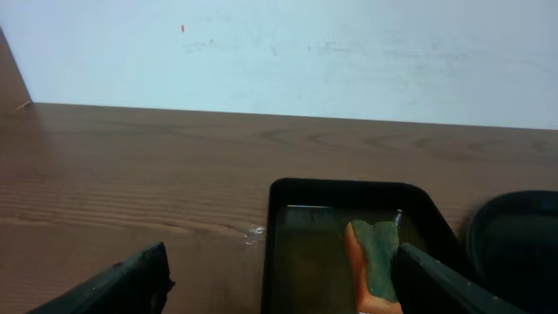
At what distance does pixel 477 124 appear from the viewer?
62.2 centimetres

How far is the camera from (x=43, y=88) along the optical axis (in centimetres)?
58.7

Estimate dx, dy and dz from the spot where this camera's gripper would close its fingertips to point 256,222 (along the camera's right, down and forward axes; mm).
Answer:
(-29, 44, 242)

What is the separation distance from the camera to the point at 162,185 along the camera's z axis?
38.9 cm

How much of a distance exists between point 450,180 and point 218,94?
1.482 feet

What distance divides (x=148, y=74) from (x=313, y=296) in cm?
52.1

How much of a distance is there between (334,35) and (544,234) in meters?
0.429

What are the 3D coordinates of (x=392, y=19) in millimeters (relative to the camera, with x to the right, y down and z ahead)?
(201, -251, 510)

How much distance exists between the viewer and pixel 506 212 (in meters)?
0.364

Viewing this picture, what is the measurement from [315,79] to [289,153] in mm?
181

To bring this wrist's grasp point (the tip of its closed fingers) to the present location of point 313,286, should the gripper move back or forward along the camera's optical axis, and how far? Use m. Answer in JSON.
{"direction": "forward", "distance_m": 0.172}

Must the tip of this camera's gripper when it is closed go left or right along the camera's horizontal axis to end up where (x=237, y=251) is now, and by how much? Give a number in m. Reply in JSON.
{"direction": "left", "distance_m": 0.046}

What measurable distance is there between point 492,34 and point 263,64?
0.433 m

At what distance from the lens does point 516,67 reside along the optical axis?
1.829ft

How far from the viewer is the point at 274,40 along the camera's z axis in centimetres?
52.9

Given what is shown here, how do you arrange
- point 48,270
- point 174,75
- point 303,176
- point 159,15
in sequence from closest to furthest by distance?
point 48,270, point 303,176, point 159,15, point 174,75

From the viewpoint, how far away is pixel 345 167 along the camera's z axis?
451 millimetres

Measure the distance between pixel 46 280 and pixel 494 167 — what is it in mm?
620

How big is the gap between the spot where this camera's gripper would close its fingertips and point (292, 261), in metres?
0.208

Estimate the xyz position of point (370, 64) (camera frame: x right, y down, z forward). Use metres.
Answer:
(0.174, -0.181, 0.552)

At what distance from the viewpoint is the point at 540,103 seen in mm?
598

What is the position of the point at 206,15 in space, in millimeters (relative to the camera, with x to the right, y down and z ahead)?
(-136, -257, 508)

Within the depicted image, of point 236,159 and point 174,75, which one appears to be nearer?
point 236,159

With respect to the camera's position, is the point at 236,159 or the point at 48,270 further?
the point at 236,159

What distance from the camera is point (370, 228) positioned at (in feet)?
0.957

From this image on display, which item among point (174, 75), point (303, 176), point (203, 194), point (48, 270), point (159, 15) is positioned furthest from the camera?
point (174, 75)

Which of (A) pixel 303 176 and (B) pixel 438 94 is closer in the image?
(A) pixel 303 176
